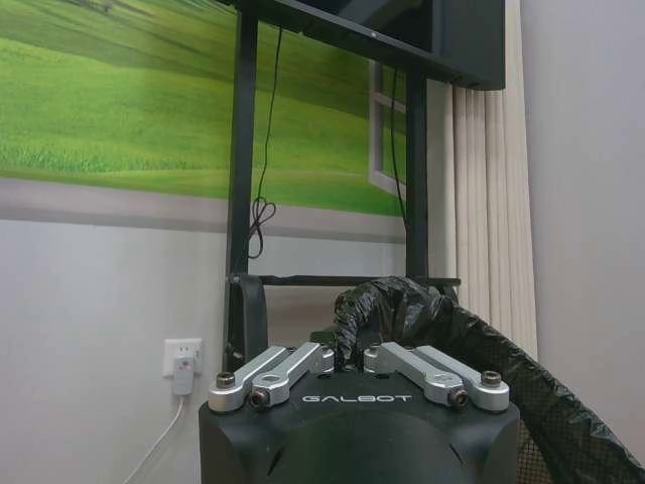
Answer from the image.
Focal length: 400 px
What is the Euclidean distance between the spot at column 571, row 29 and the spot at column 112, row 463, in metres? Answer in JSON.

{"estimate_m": 1.732}

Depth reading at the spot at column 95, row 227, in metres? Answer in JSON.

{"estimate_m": 0.858}

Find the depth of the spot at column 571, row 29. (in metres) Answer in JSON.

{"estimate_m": 1.235}

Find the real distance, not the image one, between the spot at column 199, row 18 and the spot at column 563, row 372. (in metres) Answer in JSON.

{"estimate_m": 1.447}

